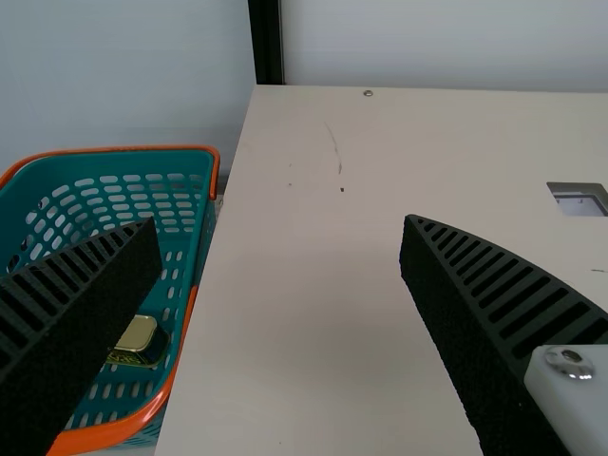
Operator: Which is closer: point 64,371, the can at 143,336? Tell me briefly.
Robot: Of point 64,371 and the can at 143,336, the camera is closer to point 64,371.
Operator: Point 462,410 is how far from the camera? Tell me briefly.
Robot: Looking through the camera, point 462,410 is about 0.262 metres away.
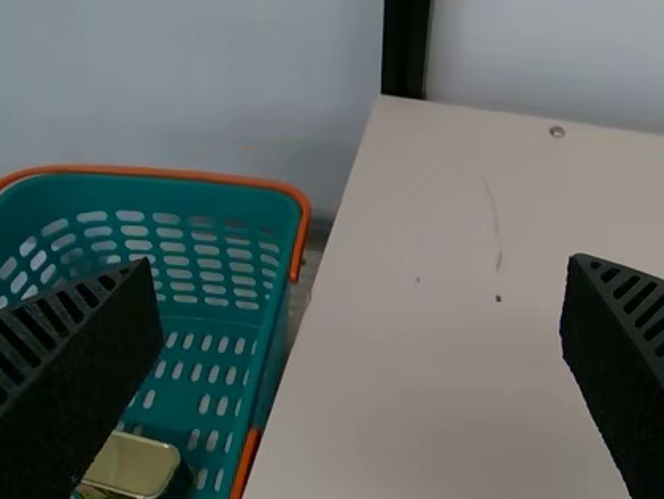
Operator: Which is closer: point 548,496, the can at 135,464? Tell me briefly.
Robot: Of point 548,496 and the can at 135,464, the camera is closer to point 548,496.
Operator: Point 218,444 is how far from the camera? Tell me briefly.
Robot: Looking through the camera, point 218,444 is about 0.599 metres away.
